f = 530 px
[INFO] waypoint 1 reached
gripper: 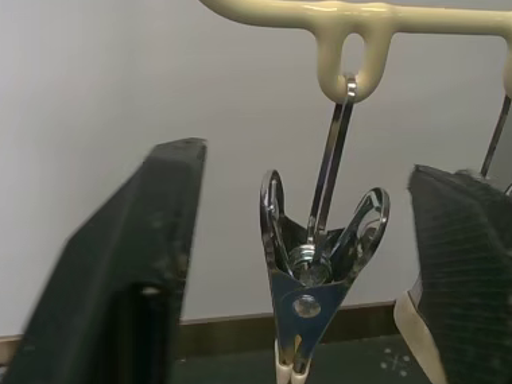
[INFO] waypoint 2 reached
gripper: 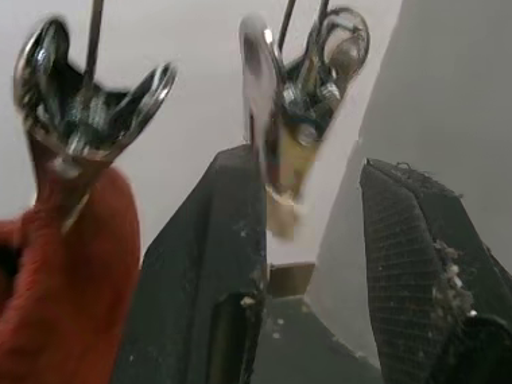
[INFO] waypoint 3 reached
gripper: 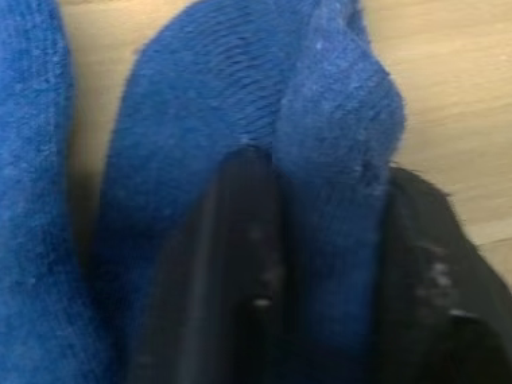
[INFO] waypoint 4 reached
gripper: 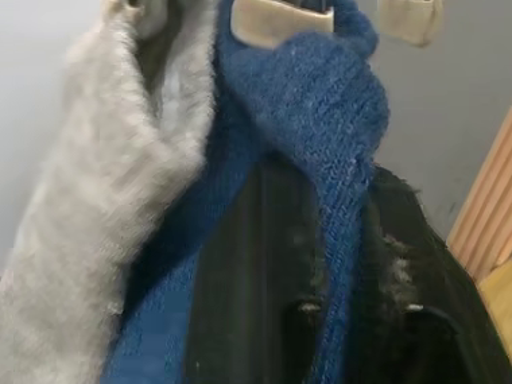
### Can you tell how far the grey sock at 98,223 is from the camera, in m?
0.085

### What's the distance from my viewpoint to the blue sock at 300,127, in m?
0.074

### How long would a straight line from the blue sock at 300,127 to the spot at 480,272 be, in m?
0.374

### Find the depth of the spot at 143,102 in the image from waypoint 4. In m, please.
0.082

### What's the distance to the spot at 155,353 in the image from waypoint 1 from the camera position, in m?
0.069

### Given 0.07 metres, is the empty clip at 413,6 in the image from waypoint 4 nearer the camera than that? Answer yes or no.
no

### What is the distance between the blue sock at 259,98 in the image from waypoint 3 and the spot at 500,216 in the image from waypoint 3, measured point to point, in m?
0.064

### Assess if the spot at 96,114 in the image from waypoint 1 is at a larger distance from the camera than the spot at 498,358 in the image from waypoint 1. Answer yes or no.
yes

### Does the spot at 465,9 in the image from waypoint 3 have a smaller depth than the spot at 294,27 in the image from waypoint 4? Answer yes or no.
no

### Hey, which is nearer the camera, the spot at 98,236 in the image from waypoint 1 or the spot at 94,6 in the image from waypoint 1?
spot at 98,236 in the image from waypoint 1

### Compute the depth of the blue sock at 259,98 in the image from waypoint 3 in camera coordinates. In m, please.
0.101

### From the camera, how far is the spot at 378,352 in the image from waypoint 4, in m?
0.065

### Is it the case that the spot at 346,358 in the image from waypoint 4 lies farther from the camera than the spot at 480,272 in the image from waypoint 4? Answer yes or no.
no

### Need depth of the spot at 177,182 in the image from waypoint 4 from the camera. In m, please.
0.080

